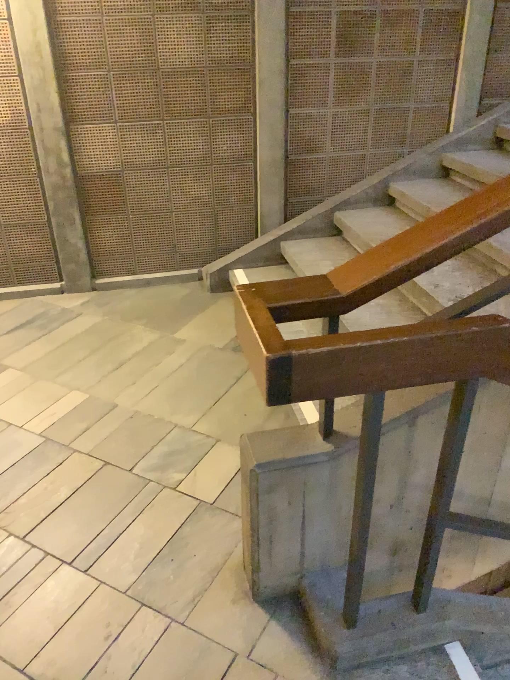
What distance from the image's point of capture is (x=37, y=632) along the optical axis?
1.53 metres

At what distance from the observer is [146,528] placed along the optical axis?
1828 mm

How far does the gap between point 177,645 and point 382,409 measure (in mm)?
827

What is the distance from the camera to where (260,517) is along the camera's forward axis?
4.72 ft

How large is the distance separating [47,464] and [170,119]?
1.97m

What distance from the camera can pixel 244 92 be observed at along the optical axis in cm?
313

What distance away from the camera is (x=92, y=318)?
3.15 meters

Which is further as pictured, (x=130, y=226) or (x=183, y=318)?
(x=130, y=226)

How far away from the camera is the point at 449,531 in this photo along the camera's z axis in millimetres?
1692

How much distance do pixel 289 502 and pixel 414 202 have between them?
2.24 meters

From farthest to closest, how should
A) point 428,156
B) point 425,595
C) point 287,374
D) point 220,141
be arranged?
point 428,156
point 220,141
point 425,595
point 287,374

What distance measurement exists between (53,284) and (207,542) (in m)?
2.17

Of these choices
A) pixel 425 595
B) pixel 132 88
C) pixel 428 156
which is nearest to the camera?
pixel 425 595

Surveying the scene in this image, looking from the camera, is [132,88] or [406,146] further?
[406,146]

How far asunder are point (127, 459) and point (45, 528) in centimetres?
39

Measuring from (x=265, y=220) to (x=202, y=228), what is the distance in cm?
40

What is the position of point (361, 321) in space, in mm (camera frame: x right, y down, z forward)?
(454, -47, 2385)

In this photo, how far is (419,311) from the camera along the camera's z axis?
2318 millimetres

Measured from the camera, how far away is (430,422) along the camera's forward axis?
139 cm

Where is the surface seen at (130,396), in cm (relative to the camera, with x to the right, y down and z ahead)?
(-55, 28, 248)

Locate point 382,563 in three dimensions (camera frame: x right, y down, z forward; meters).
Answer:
(0.37, 0.66, 1.61)

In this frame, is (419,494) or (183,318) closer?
(419,494)

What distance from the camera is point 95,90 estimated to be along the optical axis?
297cm
